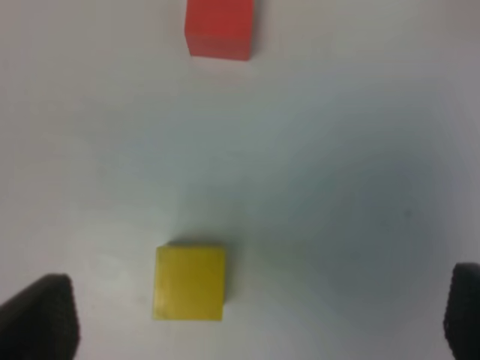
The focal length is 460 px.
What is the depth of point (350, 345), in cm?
30.1
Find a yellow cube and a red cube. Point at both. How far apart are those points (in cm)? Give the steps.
Yellow cube: at (189, 283), depth ≈ 26.6 cm
Red cube: at (220, 28), depth ≈ 27.6 cm
Gap in the image plane ≈ 15.2 cm
Depth gap = 27.6 - 26.6 = 1.0 cm
Distance = √(gap in the image plane² + depth gap²) = √(15.2² + 1.0²) = 15.2 cm
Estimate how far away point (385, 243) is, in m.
0.309
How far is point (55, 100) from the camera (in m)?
0.311
